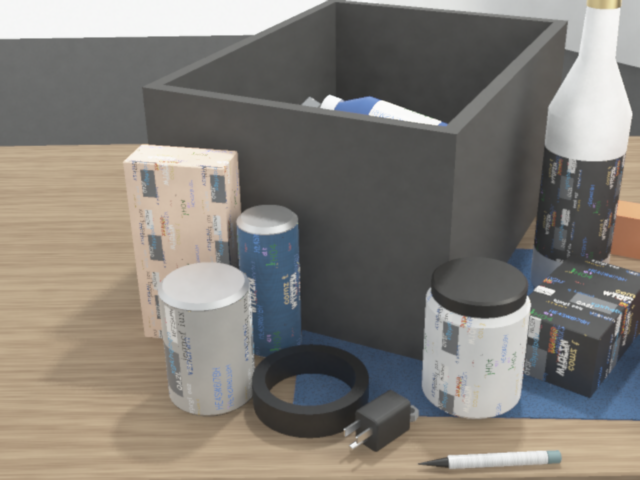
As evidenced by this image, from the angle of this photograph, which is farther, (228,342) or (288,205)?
(288,205)

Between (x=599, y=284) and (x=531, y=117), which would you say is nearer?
(x=599, y=284)

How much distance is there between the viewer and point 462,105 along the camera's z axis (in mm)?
1096

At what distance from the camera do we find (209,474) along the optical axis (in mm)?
675

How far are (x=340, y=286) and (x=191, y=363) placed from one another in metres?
0.165

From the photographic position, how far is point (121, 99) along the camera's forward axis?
13.818 ft

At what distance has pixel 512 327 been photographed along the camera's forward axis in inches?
27.01

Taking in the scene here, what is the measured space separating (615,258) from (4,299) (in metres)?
0.651

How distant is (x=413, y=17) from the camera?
3.529ft

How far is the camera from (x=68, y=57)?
4875 millimetres

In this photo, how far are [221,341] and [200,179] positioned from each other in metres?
0.143

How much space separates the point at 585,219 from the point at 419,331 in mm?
203

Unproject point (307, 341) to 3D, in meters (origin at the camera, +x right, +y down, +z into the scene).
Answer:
(-0.012, 0.095, 0.831)

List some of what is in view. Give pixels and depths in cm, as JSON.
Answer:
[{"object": "charger", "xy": [381, 421], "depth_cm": 68.2}]

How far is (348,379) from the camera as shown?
0.766m

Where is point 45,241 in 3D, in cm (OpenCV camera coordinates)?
(-31.7, 0.2, 102.4)

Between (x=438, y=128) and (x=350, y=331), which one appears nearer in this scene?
(x=438, y=128)

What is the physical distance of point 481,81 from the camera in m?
1.072
